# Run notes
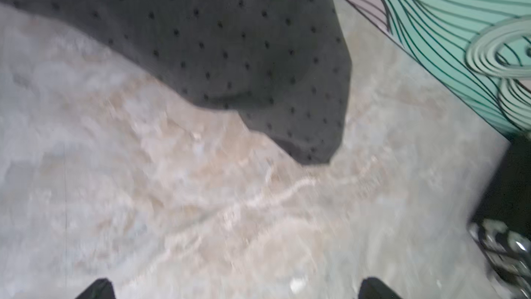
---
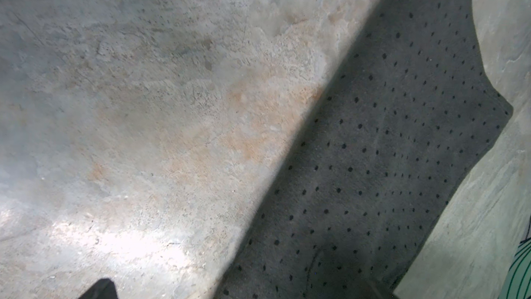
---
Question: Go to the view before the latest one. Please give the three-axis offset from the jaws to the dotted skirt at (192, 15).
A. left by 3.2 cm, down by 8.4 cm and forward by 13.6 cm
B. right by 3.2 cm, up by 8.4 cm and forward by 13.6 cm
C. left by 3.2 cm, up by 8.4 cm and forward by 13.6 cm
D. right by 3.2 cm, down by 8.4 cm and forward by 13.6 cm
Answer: C. left by 3.2 cm, up by 8.4 cm and forward by 13.6 cm

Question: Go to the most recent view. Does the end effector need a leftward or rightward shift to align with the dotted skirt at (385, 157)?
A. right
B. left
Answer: A. right

